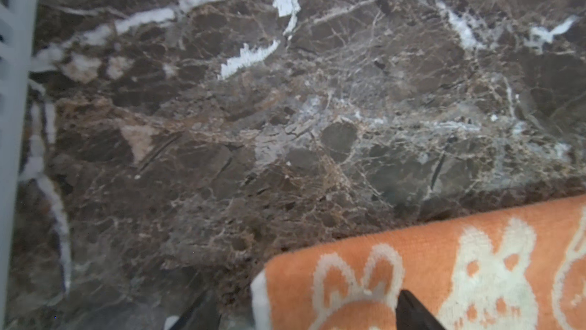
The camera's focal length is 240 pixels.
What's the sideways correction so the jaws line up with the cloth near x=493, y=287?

I'd say 3.2 in right.

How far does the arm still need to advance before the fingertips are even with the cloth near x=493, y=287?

0.3 in forward.

